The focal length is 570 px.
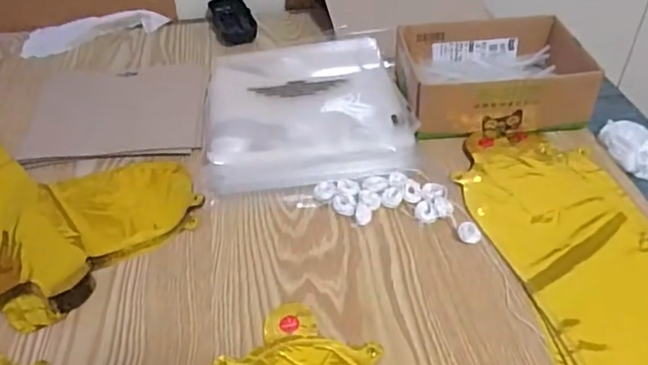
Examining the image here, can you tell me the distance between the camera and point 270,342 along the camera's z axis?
1.461ft

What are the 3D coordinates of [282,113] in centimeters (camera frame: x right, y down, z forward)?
(-4.8, -7.9, 64.1)

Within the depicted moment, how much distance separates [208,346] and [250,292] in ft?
0.188

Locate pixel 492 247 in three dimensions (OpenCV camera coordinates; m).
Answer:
(0.142, 0.054, 0.509)

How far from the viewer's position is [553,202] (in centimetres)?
53.6

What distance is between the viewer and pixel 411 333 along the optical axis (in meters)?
0.454

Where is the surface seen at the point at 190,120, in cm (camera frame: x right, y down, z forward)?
(-15.4, -7.2, 64.0)

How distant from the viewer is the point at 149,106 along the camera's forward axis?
0.667m

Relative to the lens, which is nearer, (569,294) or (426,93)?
(569,294)

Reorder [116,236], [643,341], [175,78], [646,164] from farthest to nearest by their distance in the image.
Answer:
1. [175,78]
2. [646,164]
3. [116,236]
4. [643,341]

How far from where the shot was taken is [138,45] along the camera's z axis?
77.4cm

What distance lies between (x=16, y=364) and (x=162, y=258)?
5.39 inches

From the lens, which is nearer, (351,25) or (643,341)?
(643,341)

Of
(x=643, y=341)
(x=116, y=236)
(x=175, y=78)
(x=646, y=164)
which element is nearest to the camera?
(x=643, y=341)

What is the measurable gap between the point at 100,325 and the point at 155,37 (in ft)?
1.535

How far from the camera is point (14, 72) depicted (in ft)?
2.407

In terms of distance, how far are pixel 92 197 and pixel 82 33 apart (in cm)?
36.1

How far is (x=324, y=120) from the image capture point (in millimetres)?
628

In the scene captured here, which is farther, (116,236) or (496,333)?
(116,236)

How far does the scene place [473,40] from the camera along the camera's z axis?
2.225ft

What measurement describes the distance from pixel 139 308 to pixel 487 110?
0.387 m

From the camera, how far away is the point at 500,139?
0.596 m

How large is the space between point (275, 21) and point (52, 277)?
0.499 metres
